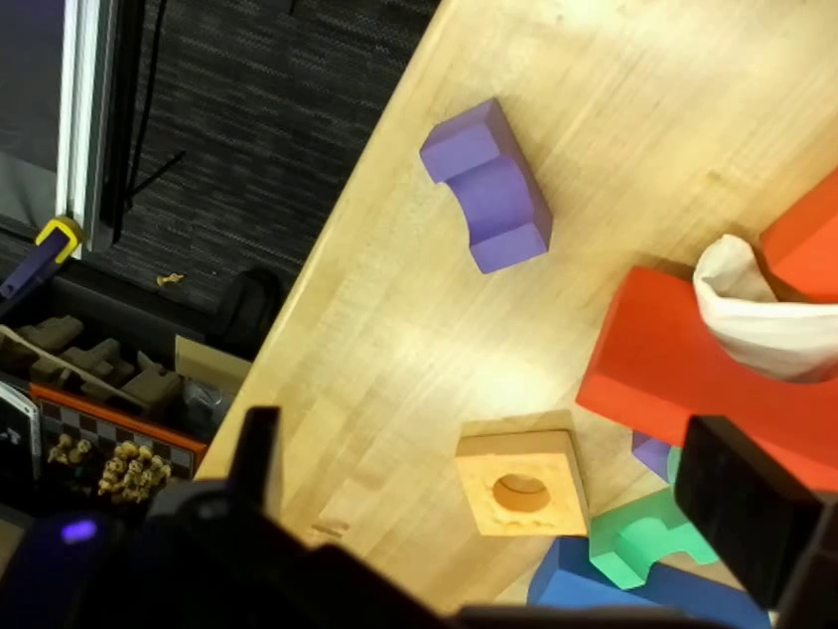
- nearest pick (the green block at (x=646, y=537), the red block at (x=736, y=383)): the red block
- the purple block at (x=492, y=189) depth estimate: 37.8 centimetres
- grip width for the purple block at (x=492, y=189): 4.0 centimetres
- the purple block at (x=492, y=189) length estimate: 8.1 centimetres
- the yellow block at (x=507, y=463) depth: 49.5 centimetres
